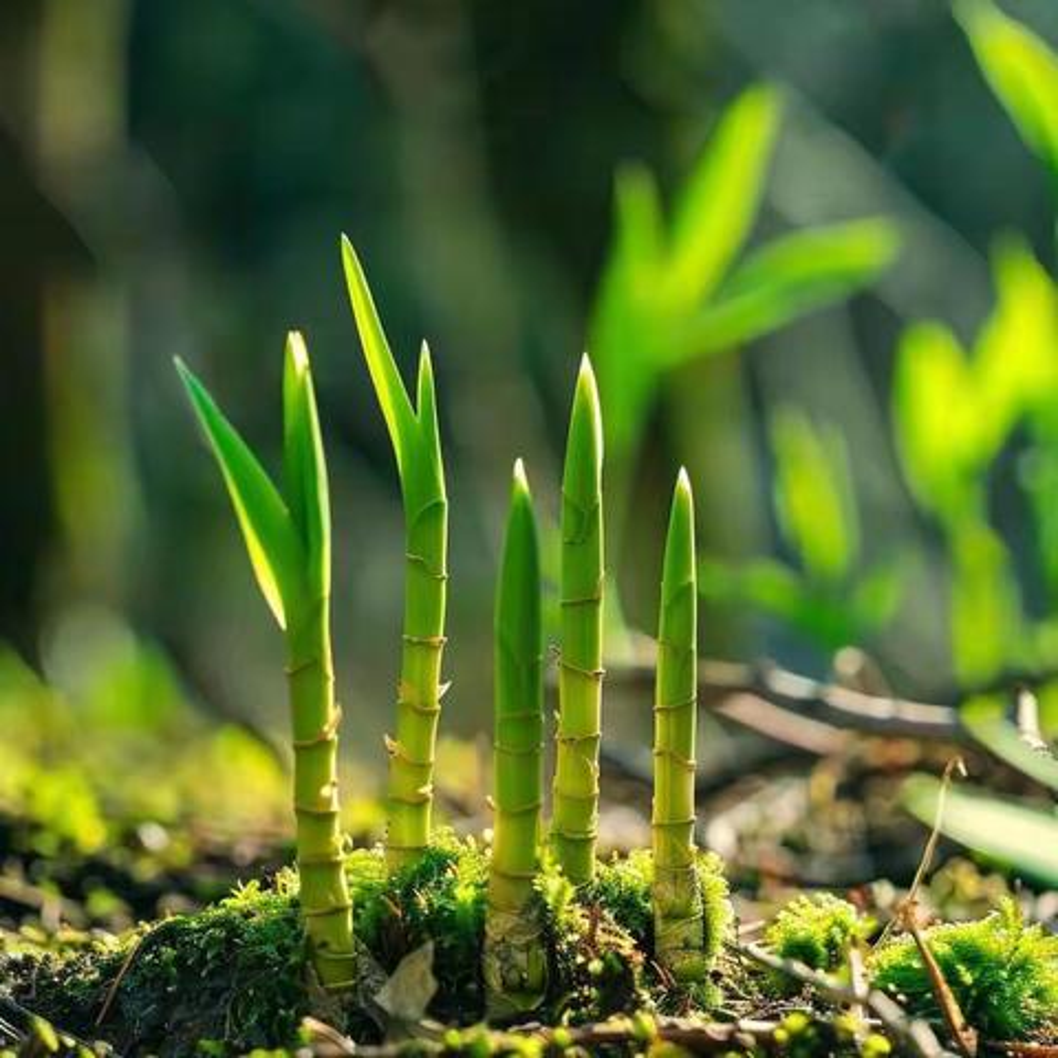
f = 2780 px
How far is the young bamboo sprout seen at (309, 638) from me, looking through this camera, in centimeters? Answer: Depth: 48.9 centimeters.
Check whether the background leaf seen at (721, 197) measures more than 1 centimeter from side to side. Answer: yes
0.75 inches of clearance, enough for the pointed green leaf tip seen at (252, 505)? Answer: yes
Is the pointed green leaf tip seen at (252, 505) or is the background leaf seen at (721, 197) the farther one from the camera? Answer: I think the background leaf.
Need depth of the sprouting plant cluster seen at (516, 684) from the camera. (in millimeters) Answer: Roughly 490 millimeters.
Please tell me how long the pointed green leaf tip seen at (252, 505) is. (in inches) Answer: 1.8 inches.
